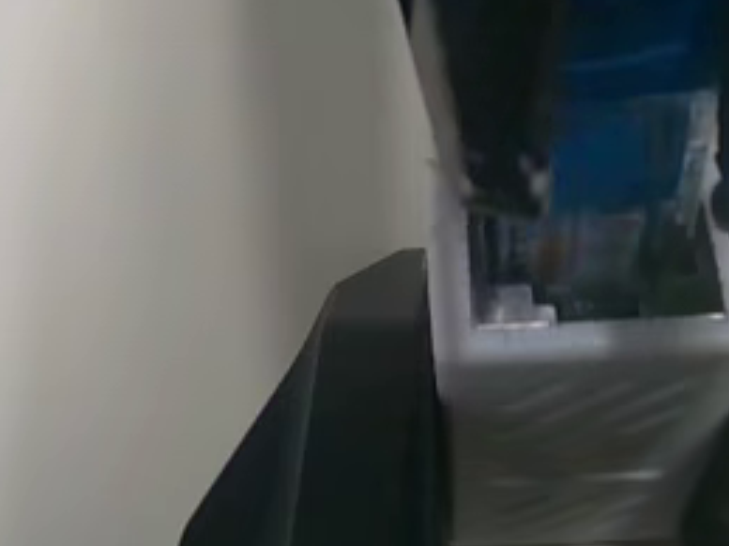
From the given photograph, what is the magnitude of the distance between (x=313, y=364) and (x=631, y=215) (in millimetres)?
23

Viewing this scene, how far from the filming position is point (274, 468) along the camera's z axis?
6.7cm

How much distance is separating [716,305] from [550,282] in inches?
0.41

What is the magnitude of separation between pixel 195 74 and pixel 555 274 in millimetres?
62

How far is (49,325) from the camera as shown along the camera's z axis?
0.109 metres

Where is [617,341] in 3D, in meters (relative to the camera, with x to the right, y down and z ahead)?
(0.016, 0.004, 0.068)

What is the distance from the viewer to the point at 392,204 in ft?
0.367

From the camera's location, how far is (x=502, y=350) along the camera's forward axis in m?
0.069

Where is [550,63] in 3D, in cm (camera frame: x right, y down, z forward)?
(0.9, -1.1, 5.5)

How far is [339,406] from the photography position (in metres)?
0.070

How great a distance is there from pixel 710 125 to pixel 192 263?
60mm

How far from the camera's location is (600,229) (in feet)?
0.232

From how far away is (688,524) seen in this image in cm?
8.5

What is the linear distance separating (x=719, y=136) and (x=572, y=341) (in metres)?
0.016

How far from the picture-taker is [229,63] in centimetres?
12.1

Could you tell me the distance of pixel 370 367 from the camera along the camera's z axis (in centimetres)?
7.3

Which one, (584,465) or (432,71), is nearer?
(432,71)

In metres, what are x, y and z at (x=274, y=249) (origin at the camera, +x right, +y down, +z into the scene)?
(-0.009, -0.003, 0.110)
